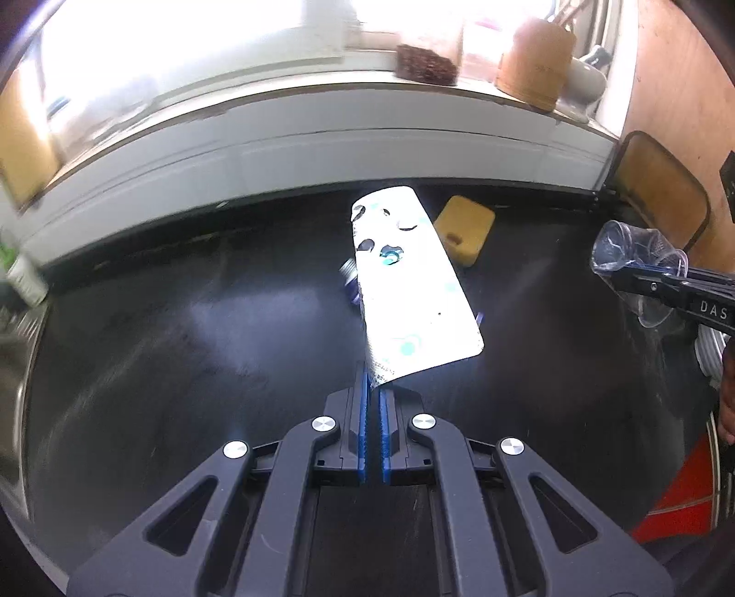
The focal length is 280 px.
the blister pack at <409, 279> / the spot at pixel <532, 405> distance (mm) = 210
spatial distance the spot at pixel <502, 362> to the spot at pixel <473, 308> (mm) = 67
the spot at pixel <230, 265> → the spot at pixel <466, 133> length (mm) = 343
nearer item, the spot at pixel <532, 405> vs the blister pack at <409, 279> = blister pack at <409, 279>
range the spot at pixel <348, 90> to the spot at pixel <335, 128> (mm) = 49
